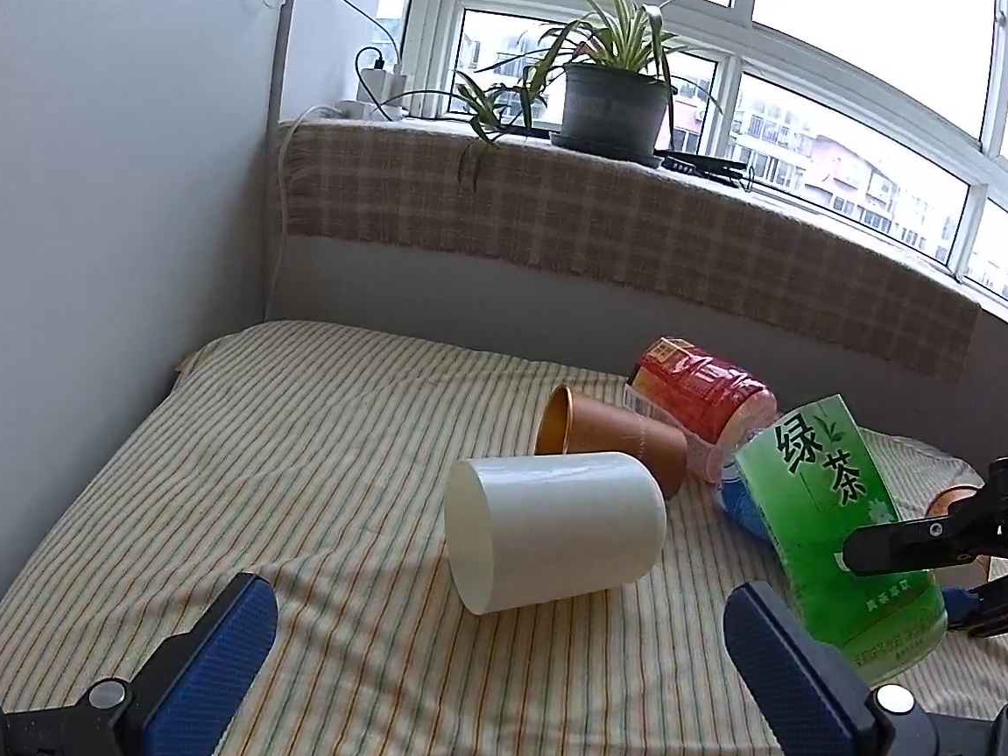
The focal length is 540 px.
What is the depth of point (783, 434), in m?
0.209
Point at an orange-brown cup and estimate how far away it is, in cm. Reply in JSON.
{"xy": [612, 436], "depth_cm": 30.7}
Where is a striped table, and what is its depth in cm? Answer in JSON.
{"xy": [363, 708], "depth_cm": 19.8}
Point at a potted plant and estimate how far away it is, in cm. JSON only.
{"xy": [612, 95], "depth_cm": 54.1}
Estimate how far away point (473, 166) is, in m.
0.514
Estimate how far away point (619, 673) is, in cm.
23.3
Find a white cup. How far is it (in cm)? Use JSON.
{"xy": [555, 528], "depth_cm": 22.7}
